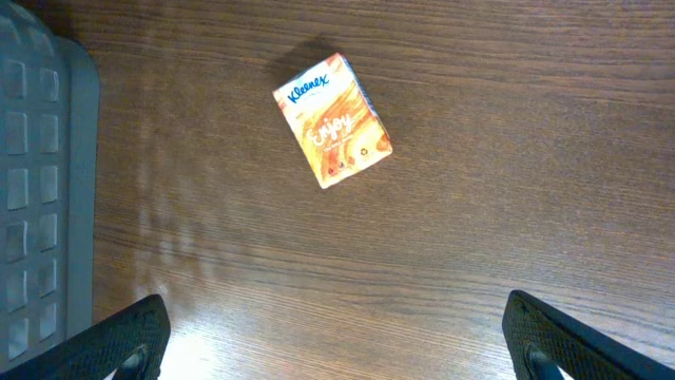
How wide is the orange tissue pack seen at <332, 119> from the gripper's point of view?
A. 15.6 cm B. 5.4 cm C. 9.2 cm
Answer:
B
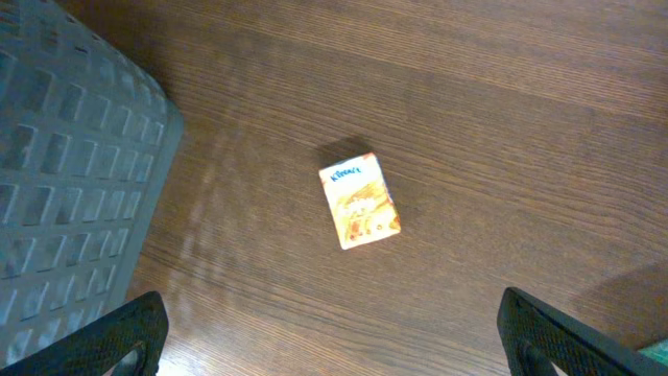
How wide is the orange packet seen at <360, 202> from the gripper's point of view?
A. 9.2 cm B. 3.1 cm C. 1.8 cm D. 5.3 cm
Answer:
D
